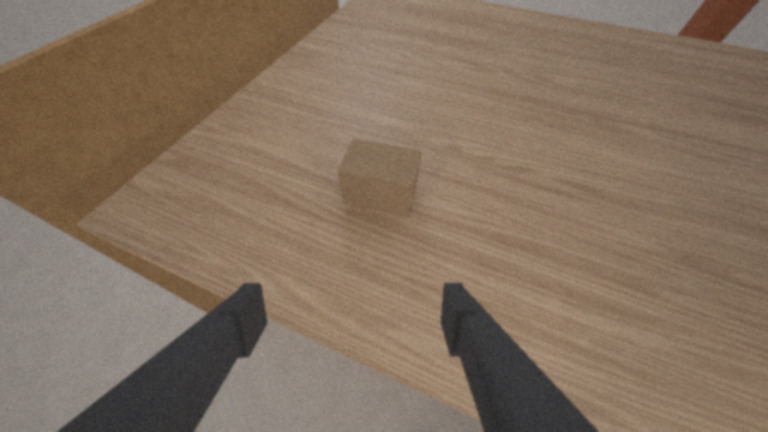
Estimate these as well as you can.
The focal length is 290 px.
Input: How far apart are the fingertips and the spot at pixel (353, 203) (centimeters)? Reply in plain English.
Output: Measured from the fingertips, the spot at pixel (353, 203) is 32.3 cm away.
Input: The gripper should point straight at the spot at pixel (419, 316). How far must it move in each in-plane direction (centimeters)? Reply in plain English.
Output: Before approaching the spot at pixel (419, 316), the arm must first move 5.5 cm to the right and 16.0 cm down.
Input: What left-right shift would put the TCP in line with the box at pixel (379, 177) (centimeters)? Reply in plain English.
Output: Relative to the jaws, the side-to-side position of the box at pixel (379, 177) is 0.8 cm to the right.
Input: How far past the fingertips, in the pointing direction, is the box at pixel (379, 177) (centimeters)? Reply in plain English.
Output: Looking down the gripper's axis, the fingertips are behind the box at pixel (379, 177) by 27.2 cm.
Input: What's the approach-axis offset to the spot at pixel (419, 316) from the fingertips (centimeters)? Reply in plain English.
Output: Along where the gripper points, the separation between its tips and the spot at pixel (419, 316) is 19.1 cm.
